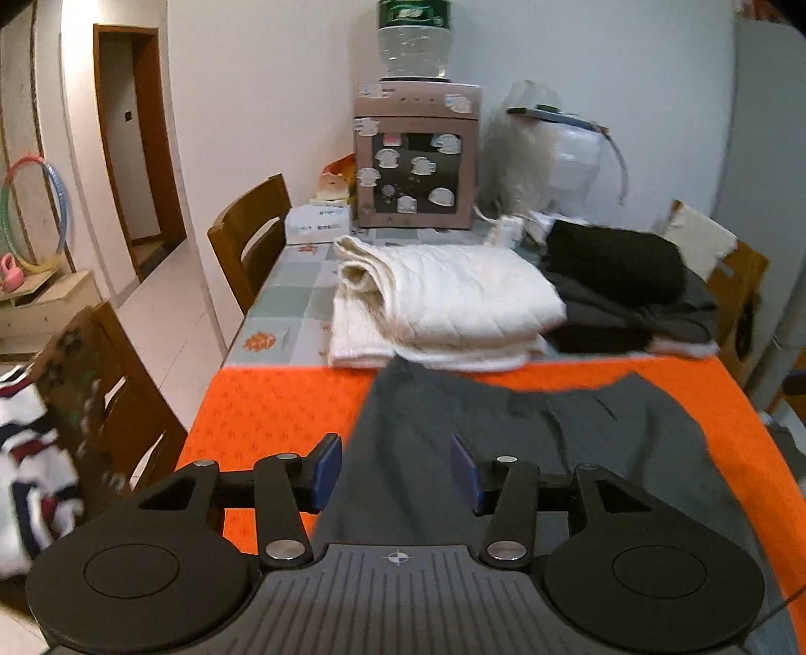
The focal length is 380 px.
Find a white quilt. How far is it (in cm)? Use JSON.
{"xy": [460, 308], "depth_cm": 41.3}
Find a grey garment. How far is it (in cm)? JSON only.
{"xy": [396, 494], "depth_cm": 29.9}
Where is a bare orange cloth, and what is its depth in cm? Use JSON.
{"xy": [256, 412], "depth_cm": 40.9}
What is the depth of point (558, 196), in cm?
68.3
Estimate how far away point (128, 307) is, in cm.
213.4
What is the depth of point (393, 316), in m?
0.415
